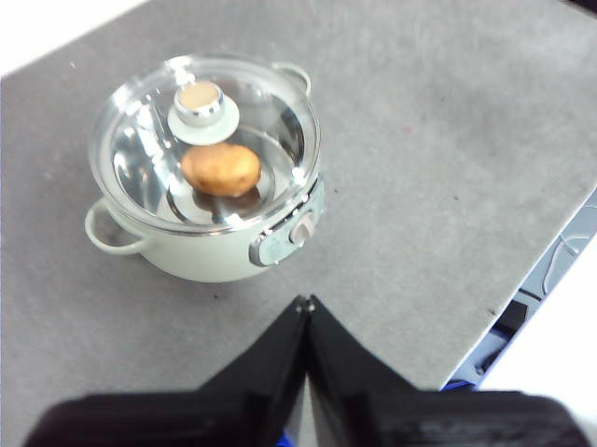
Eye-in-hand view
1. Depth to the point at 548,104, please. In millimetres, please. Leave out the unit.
677
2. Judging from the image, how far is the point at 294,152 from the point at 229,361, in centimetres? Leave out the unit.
26.1
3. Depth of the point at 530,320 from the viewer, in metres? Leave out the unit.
0.510
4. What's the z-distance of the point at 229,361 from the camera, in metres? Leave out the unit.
0.478
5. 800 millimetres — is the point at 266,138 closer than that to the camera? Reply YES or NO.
YES
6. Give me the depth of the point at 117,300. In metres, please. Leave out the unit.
0.509
